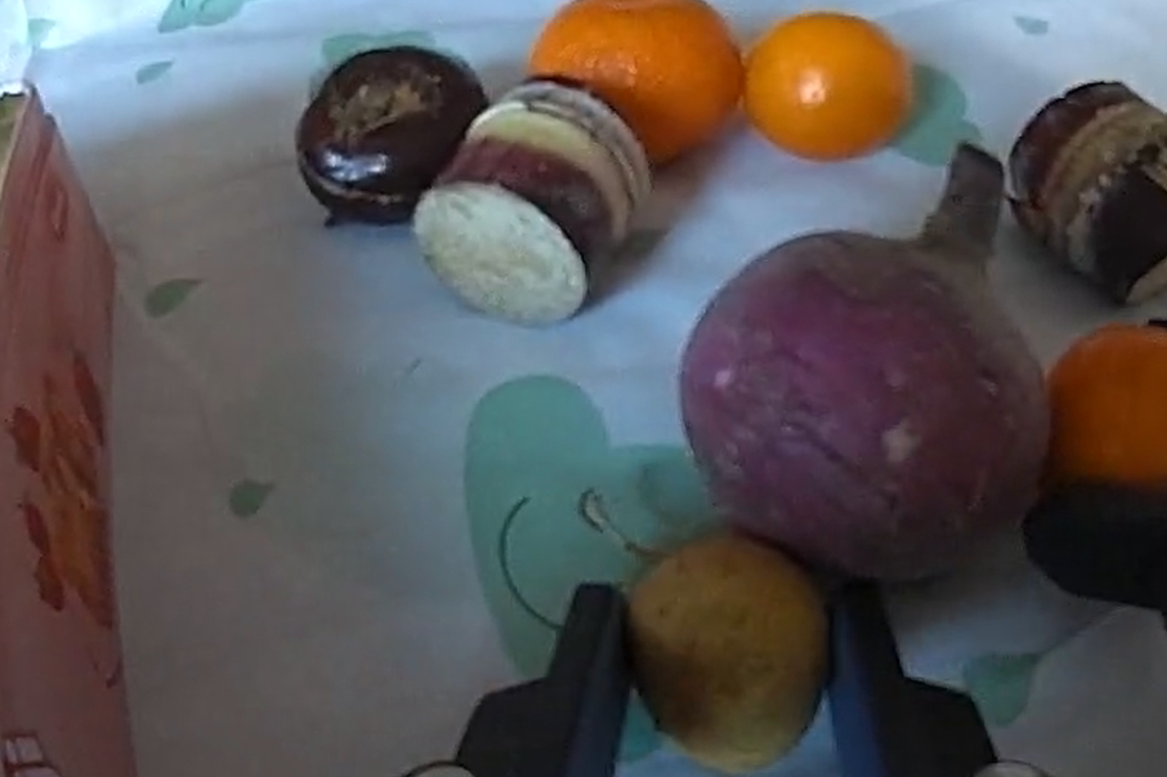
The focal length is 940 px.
breadth of the small yellow fruit at pixel <731, 625>	0.9 inches.
closer one (the dark brown fruit at pixel <381, 126>, the small yellow fruit at pixel <731, 625>)	The small yellow fruit.
3D dist the dark brown fruit at pixel <381, 126> to the small yellow fruit at pixel <731, 625>	5.1 inches.
